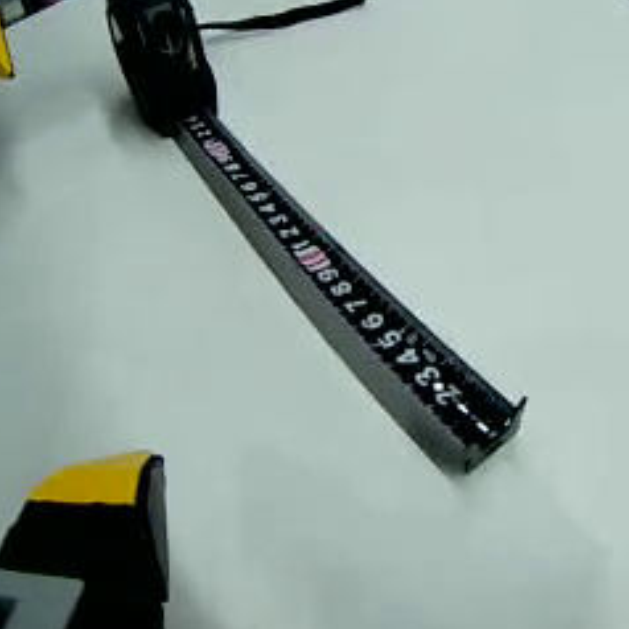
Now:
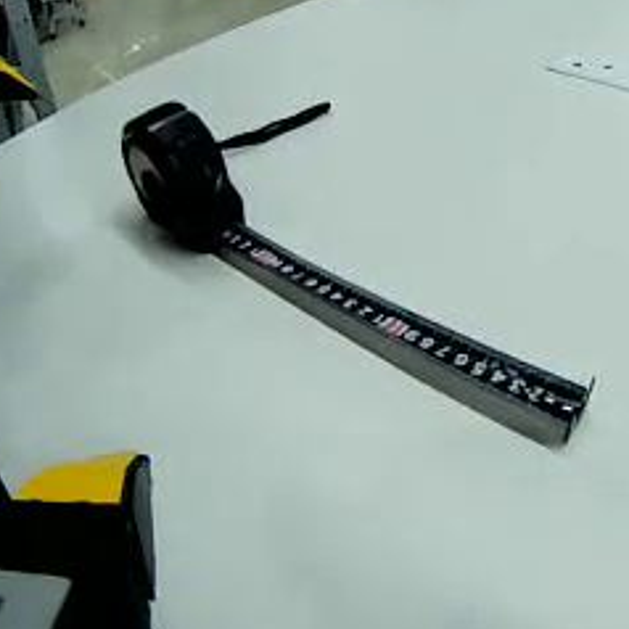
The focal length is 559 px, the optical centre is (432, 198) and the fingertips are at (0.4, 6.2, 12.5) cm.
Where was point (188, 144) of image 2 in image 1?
[159, 13]
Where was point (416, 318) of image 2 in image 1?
[342, 254]
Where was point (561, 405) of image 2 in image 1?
[476, 421]
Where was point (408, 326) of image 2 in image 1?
[329, 262]
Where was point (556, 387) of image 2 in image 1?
[476, 394]
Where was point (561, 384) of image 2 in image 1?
[484, 392]
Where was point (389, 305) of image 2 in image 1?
[319, 230]
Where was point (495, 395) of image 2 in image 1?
[394, 381]
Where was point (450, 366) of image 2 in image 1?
[354, 327]
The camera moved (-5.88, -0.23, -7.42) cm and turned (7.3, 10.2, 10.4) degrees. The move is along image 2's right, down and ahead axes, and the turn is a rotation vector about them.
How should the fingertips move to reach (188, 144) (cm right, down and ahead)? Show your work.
Same point in image 1: (159, 13)
Lens distortion: too large to triangulate
Depth: about 32.4 cm
Right of the camera: about -15.1 cm
Down from the camera: about -3.4 cm
Offset = (right, down, depth) - fingertips = (-15.1, -3.4, 32.4) - (0.4, 6.2, 12.5) = (-15.5, -9.6, 19.9) cm
Between the fingers? no
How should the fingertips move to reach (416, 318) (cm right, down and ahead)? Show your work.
Same point in image 1: (342, 254)
Lens distortion: small
Corrected for the turn = (342, 254) rotated by (-7.3, -10.2, -10.4) degrees = (252, 357)
Disparity in x = 252 - 416 = -164 px
Pixels from centre = 252 - 432 = -180 px
Depth = (focal length * move right - pixels from centre * move ahead) / disparity = (559 * (-5.88) - (-180) * (-7.42)) / (-164) = (-3286.92 - 1335.6) / (-164) = -4622.52 / (-164) = 28.2 cm
Right of the camera = (x - centre x) * depth / focal length = (416 - 432) * 28.2 / 559 = -0.8 cm
Down from the camera = (y - centre y) * depth / focal length = (318 - 198) * 28.2 / 559 = 6.1 cm
Offset = (right, down, depth) - fingertips = (-0.8, 6.1, 28.2) - (0.4, 6.2, 12.5) = (-1.2, -0.1, 15.7) cm
Between the fingers? no
